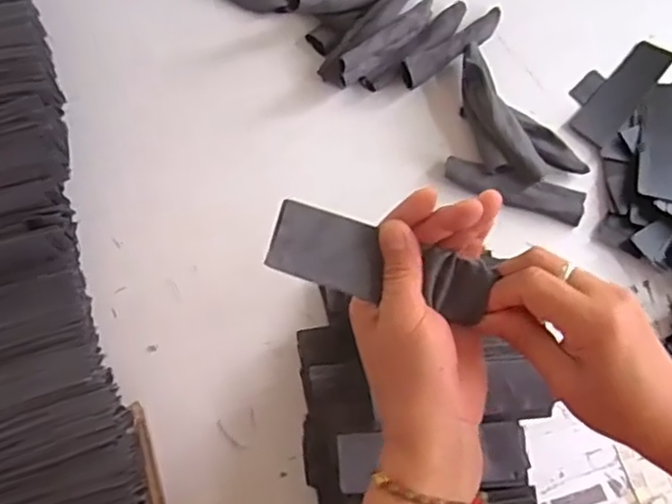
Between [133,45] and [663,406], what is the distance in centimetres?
64.9

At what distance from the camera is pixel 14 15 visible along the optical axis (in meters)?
0.666

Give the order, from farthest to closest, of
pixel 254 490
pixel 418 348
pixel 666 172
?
pixel 666 172, pixel 254 490, pixel 418 348

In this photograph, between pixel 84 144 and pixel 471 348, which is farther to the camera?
pixel 84 144

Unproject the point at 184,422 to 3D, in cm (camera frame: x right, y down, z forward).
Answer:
(-14.5, 16.3, 64.4)

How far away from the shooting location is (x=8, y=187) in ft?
2.083

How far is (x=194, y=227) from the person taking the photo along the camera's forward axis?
0.695m

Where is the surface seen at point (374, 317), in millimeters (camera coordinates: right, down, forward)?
(22, 37, 377)

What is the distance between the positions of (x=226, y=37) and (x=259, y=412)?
1.355ft

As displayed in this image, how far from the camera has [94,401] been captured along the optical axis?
60.8cm

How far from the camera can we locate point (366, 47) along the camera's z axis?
717 millimetres

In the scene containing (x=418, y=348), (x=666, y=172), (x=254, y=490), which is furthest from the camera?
(x=666, y=172)

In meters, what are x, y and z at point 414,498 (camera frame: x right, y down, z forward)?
(0.041, 0.128, 0.349)

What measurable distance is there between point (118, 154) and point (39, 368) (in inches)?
9.19

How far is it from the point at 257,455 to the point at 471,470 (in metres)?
0.318

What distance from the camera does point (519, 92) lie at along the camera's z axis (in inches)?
29.57

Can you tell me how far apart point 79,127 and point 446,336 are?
51.8 centimetres

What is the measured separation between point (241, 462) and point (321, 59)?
0.440m

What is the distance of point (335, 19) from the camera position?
75.5 centimetres

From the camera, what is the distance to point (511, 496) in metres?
0.541

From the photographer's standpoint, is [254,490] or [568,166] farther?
[568,166]

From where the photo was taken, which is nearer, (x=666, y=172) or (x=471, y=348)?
(x=471, y=348)

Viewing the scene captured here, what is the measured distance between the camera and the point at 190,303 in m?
0.678
